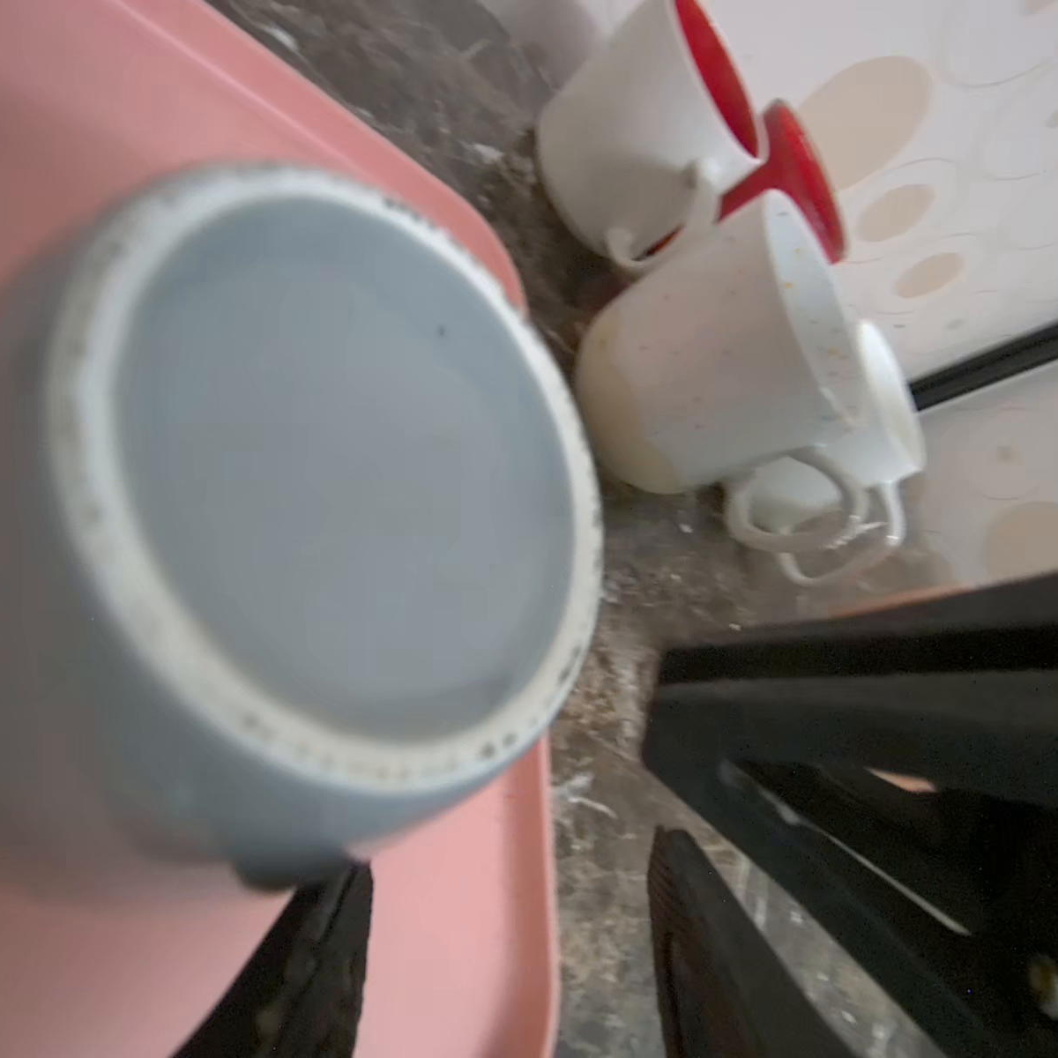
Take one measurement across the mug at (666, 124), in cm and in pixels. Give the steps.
Physical size ≈ 11.0 cm
Edge pixels: (569, 229), (730, 57)
Size in pixels = √((730 - 569)² + (229 - 57)²) = 236 px
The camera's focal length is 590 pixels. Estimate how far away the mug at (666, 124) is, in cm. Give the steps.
Distance from the camera = focal length × physical size / size in pixels = 590 × 11.0 / 236 = 27.5 cm
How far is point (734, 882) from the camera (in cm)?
25.1
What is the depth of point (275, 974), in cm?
6.5
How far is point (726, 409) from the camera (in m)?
0.217
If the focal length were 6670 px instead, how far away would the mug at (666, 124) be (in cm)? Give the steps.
Distance from the camera = focal length × physical size / size in pixels = 6670 × 11.0 / 236 = 310.9 cm
